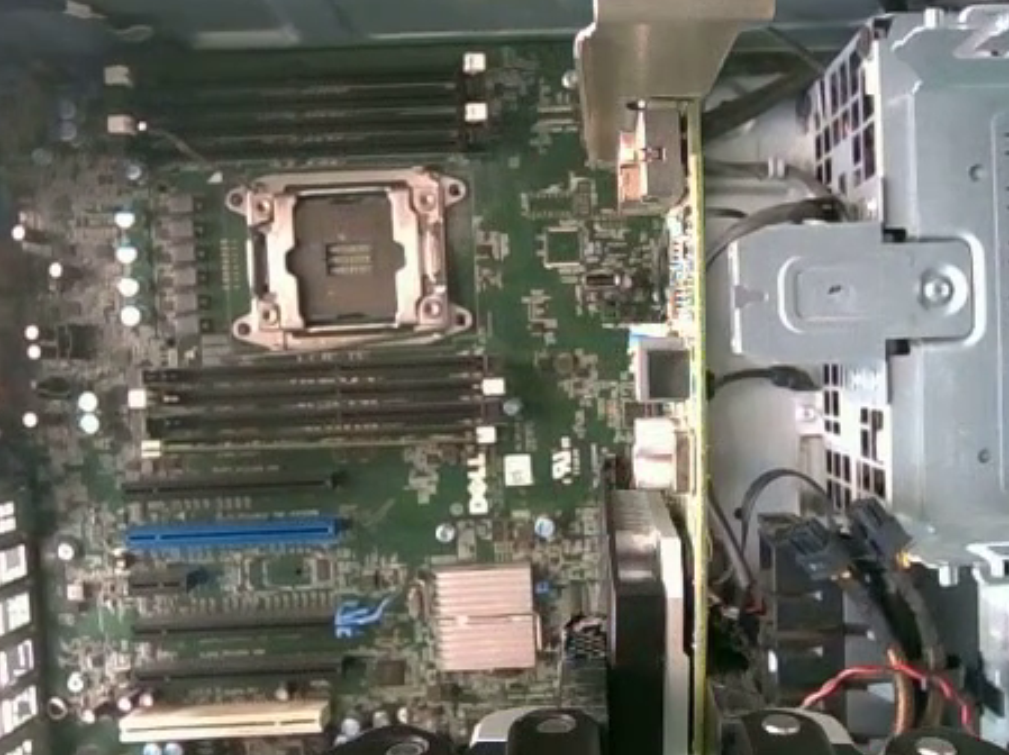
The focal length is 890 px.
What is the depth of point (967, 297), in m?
0.31
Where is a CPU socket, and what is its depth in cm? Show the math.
Position in the image: (349, 246)
Endpoints: (248, 263), (445, 256)
Span in pixels = sqrt((445 - 248)^2 + (263 - 256)^2) = 197 px
Physical span: about 8.4 cm
Distance from the camera = focal length * physical span / span in pixels = 890 * 8.4 / 197 = 37.9 cm
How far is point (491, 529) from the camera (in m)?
0.39
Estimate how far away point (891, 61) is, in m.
0.31
